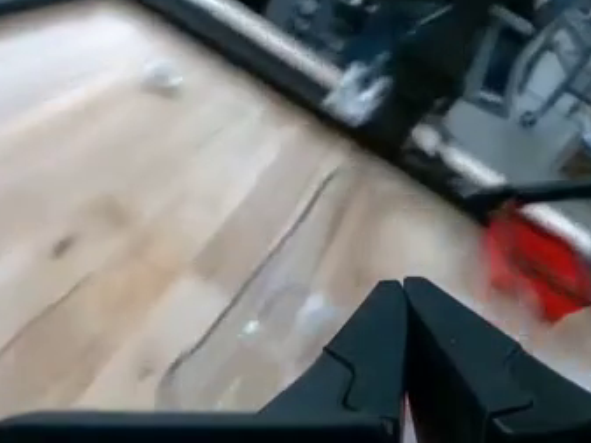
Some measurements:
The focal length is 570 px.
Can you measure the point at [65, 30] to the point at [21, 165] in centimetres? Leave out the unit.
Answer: 21.5
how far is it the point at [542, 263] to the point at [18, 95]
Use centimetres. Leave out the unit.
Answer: 54.1
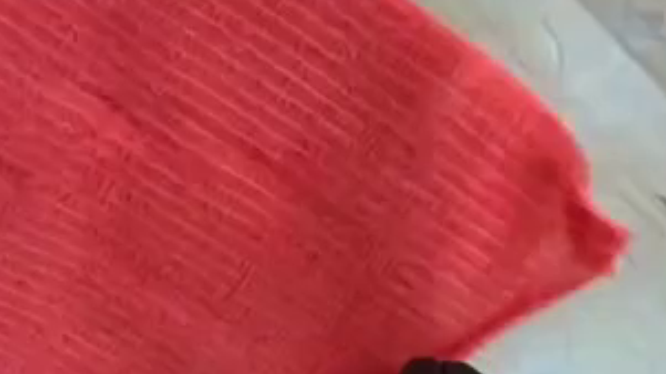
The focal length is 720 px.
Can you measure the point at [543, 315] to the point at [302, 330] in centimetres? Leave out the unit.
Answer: 4.0
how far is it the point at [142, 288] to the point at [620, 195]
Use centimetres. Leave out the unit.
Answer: 7.9
